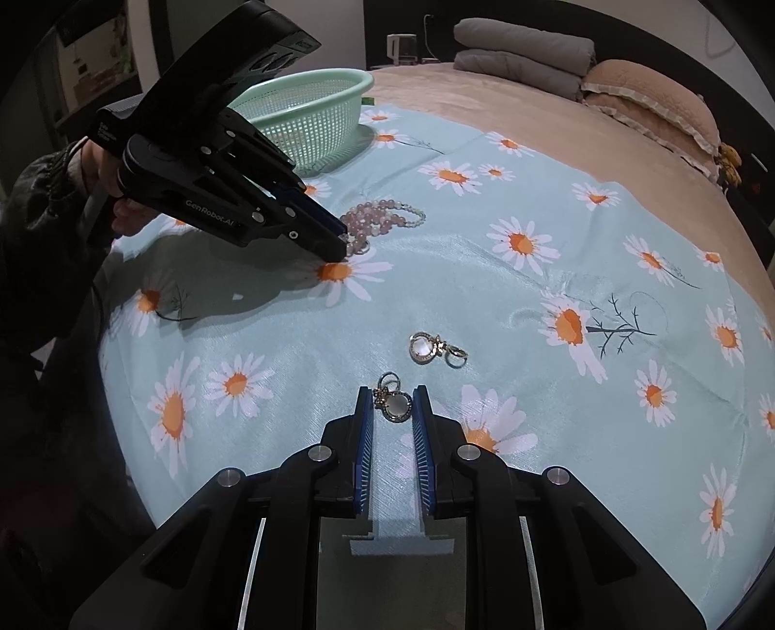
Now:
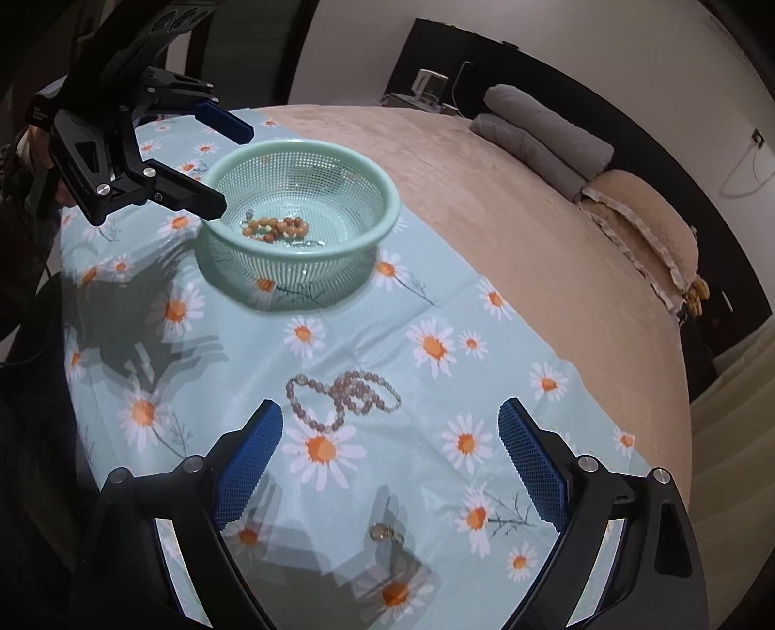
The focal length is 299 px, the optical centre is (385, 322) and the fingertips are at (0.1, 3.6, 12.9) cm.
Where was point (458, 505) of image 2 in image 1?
[538, 310]
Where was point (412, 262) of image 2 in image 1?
[412, 132]
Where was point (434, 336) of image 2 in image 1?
[450, 170]
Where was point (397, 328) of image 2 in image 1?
[407, 169]
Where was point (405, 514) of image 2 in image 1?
[461, 323]
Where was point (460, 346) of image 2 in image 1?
[483, 174]
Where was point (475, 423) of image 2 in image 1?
[524, 225]
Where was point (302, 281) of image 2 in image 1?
[303, 164]
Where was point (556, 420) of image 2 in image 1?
[624, 226]
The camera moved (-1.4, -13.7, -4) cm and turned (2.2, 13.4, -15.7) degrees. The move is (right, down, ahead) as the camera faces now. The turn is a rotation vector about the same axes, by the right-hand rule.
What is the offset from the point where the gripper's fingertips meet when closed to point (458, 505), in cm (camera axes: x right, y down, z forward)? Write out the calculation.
Match in image 1: (538, 310)
Lens distortion: too large to triangulate
Depth by eye ~ 21.4 cm
Right of the camera ~ 6.2 cm
Down from the camera ~ 15.5 cm
Offset = (right, down, depth) - fingertips = (6.2, 15.5, 21.4) - (0.1, 3.6, 12.9) = (6.1, 11.9, 8.5) cm
Would closing now pinch that exact spot? no
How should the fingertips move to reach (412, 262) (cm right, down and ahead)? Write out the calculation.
Match in image 1: (412, 132)
Lens distortion: too large to triangulate
Depth by eye ~ 36.5 cm
Right of the camera ~ 3.3 cm
Down from the camera ~ -7.5 cm
Offset = (right, down, depth) - fingertips = (3.3, -7.5, 36.5) - (0.1, 3.6, 12.9) = (3.2, -11.1, 23.6) cm
Would closing now pinch that exact spot? no
